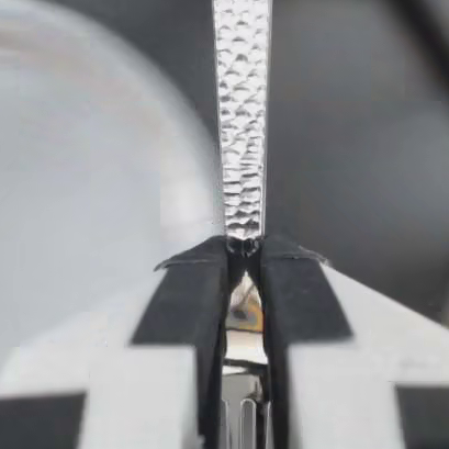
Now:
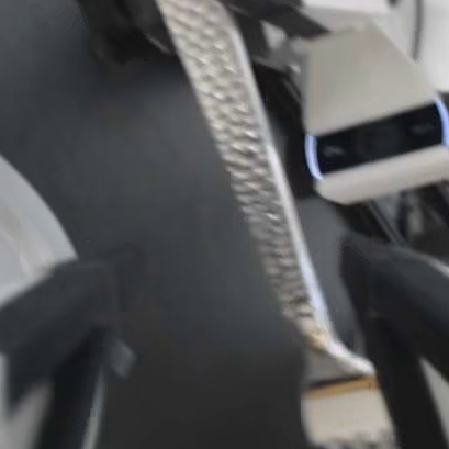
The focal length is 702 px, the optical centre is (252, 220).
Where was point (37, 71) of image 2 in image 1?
out of view
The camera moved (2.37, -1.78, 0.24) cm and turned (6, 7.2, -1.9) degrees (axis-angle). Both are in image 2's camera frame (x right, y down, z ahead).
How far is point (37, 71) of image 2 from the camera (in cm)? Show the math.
Same point in image 1: out of view, so can't triangulate
Estimated depth ≈ 45.8 cm
